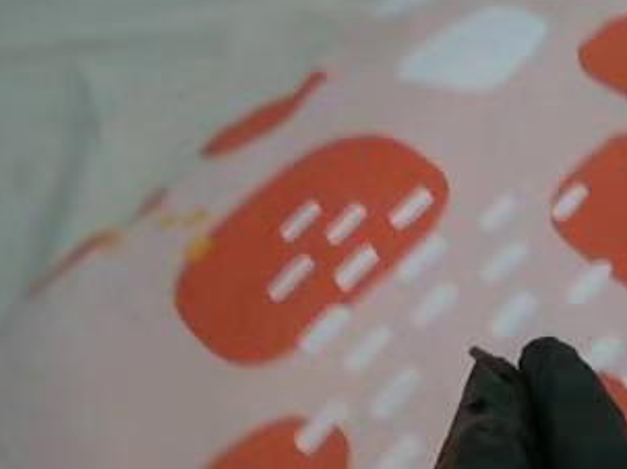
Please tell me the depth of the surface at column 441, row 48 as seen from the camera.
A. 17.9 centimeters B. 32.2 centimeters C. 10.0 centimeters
B

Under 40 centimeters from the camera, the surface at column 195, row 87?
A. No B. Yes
A

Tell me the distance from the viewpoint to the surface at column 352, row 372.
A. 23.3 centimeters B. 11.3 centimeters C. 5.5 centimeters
A

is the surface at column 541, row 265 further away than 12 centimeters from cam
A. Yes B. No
A

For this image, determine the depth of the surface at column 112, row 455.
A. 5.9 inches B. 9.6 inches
B

